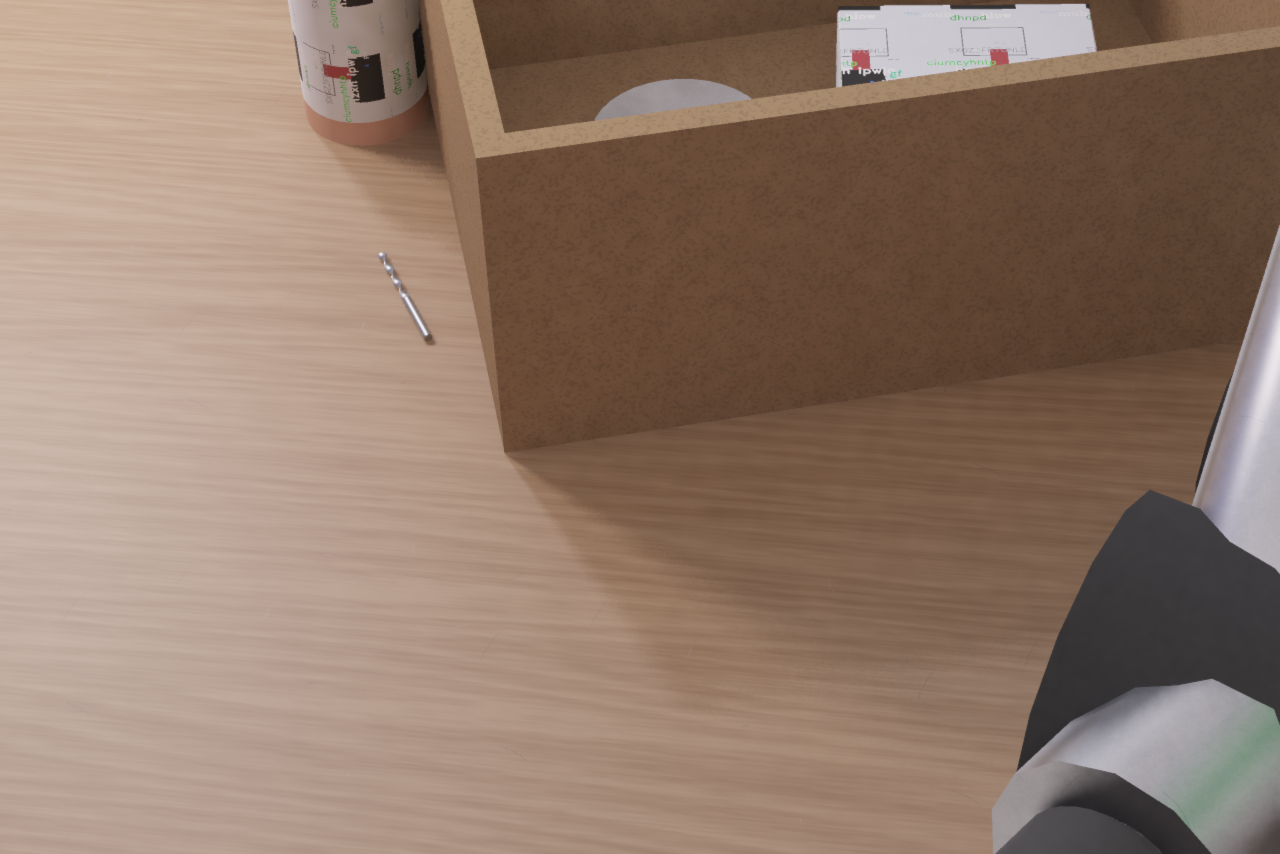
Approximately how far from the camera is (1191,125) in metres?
1.054

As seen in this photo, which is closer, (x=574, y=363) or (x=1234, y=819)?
(x=1234, y=819)

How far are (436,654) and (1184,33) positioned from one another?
0.529m

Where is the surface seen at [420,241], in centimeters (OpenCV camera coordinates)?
(-11.0, -9.3, 122.3)

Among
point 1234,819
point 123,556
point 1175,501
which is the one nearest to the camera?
point 1234,819

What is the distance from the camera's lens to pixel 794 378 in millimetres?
1116

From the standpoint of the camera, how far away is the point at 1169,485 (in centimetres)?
108.9

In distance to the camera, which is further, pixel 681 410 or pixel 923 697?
pixel 681 410

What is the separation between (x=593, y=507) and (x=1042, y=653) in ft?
0.684

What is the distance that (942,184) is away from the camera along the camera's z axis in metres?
1.051

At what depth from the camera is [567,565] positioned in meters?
1.065

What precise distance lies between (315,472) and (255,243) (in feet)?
0.550

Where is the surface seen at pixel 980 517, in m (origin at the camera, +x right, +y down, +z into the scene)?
(0.150, 0.040, 1.078)

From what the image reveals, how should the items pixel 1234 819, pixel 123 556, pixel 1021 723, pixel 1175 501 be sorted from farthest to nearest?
pixel 123 556
pixel 1021 723
pixel 1175 501
pixel 1234 819

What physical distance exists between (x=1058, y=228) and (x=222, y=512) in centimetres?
39.2

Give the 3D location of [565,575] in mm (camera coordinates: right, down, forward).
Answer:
(-32, 64, 1061)

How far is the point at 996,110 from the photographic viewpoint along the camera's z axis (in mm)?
1029

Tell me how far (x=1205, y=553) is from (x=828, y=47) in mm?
781

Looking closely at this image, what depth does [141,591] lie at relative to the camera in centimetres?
106.2

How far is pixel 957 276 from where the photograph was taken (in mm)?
1091

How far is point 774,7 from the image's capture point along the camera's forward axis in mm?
1324

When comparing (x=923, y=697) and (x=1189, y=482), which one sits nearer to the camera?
(x=923, y=697)

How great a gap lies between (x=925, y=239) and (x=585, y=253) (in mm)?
151
